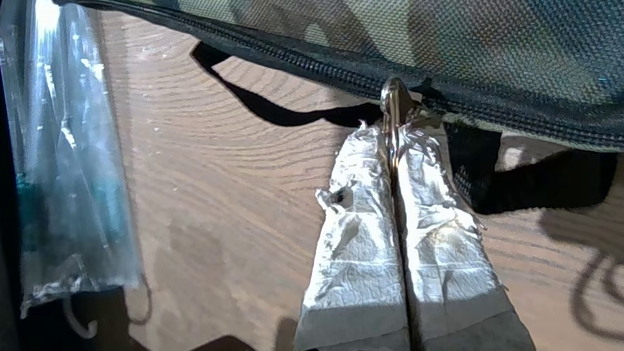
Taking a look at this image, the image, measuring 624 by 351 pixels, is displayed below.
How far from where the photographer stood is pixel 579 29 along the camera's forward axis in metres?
0.094

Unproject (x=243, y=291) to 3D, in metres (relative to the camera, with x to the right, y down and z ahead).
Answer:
(-0.069, 0.120, 0.468)

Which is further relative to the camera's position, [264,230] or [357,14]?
[264,230]

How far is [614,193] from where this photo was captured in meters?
0.230

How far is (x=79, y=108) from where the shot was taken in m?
0.526

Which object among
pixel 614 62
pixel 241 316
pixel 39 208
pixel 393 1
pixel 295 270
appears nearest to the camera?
pixel 614 62

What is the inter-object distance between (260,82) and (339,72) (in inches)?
9.89

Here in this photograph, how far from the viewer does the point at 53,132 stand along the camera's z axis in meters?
0.528

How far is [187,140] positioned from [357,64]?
0.360 m

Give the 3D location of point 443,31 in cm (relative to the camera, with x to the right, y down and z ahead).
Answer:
(3.4, -3.7, 11.2)

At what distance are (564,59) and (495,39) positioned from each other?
0.055ft

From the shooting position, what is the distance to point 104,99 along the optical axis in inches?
20.82

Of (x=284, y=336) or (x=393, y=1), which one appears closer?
(x=393, y=1)

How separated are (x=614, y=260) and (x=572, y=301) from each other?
3.7 cm

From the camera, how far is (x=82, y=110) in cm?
52.7

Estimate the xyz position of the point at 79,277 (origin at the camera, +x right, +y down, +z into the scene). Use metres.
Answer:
(-0.281, 0.125, 0.565)

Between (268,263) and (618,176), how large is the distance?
0.994ft

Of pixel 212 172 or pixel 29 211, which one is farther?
pixel 29 211

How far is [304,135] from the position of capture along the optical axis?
36.5 cm

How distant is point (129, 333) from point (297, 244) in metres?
0.393

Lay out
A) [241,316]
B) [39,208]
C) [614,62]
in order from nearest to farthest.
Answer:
[614,62], [241,316], [39,208]

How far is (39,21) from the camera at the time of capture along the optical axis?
1.638 ft

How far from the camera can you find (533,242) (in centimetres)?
26.6
